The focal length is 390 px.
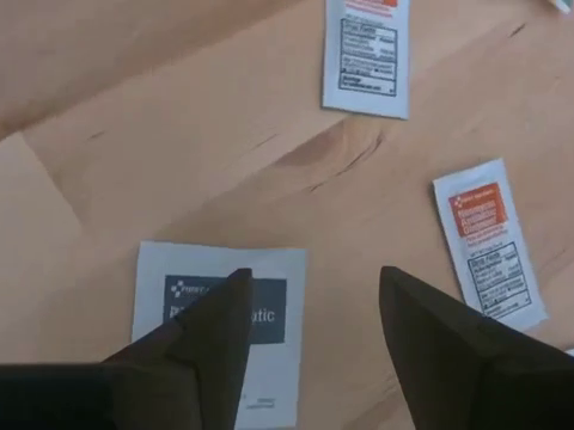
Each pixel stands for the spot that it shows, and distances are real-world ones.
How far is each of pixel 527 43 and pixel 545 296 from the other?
0.096m

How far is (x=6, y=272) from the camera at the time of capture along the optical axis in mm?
103

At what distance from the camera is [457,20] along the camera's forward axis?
14.1 cm

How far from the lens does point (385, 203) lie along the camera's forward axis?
0.130 meters

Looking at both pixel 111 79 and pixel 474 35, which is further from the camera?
pixel 474 35

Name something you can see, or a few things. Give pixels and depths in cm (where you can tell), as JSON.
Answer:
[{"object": "dark blue label", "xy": [261, 286]}, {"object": "red-printed packet", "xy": [490, 244], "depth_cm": 13.9}]

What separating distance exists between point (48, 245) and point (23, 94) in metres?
0.043

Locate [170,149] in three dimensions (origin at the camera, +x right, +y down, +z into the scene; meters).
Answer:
(-0.035, -0.019, 0.115)

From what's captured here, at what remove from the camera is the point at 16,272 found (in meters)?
0.104

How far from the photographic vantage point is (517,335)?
68 mm

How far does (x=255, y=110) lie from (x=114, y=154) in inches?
1.74

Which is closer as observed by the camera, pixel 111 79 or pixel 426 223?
pixel 111 79

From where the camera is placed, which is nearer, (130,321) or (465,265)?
(130,321)

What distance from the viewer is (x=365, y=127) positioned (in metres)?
0.130

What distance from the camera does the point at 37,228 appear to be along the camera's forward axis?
0.346 feet

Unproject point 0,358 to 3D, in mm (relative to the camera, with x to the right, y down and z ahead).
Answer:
(-77, 39, 102)

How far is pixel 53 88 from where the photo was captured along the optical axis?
0.357ft

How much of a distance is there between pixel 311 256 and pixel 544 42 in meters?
0.125
